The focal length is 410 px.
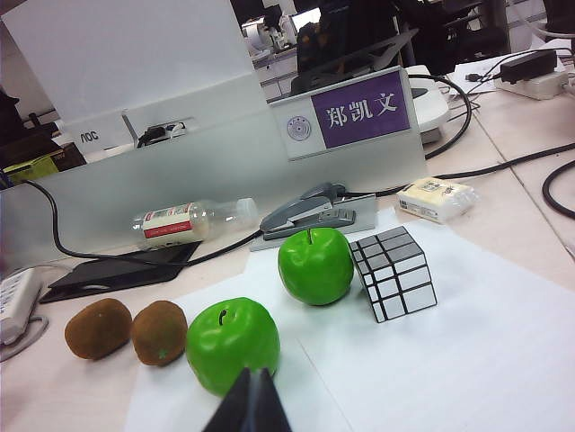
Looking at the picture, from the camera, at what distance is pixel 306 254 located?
1.302 feet

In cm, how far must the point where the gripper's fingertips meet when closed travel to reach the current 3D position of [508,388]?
26.2

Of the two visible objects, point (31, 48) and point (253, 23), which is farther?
point (253, 23)

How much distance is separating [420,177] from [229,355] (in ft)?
1.309

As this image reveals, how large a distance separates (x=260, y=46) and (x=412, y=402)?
3.947 metres

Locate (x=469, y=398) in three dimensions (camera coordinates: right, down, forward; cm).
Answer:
(12.4, 12.9, 28.9)

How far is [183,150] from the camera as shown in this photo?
0.647 meters

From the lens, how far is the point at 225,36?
0.680 meters

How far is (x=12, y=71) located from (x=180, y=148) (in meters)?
5.107

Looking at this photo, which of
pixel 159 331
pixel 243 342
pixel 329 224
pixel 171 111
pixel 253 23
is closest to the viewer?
pixel 243 342

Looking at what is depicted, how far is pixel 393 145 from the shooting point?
0.579 metres

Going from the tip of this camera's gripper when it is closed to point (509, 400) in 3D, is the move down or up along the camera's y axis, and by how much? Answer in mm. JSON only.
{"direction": "down", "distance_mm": 89}

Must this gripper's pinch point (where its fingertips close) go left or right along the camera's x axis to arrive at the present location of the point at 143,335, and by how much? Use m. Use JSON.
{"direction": "left", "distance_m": 0.142}

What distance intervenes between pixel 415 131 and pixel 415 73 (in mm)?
443

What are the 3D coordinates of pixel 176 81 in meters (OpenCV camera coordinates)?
(-0.214, -0.245, 0.756)

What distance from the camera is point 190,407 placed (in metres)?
0.368

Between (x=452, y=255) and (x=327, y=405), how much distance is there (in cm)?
20.8

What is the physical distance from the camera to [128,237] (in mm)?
764

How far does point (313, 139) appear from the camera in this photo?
595 millimetres

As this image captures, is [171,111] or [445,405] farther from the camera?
[171,111]

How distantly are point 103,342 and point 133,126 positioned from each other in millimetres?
512

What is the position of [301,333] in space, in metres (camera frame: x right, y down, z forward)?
(0.009, 0.117, 0.403)

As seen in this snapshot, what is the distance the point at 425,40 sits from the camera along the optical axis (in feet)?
9.848

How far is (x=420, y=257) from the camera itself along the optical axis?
35.4cm

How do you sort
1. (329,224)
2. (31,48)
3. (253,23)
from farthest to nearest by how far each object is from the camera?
(253,23), (31,48), (329,224)

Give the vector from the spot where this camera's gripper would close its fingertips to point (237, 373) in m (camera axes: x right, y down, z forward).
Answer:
(-0.035, 0.089, 0.230)

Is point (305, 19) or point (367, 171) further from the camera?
point (305, 19)
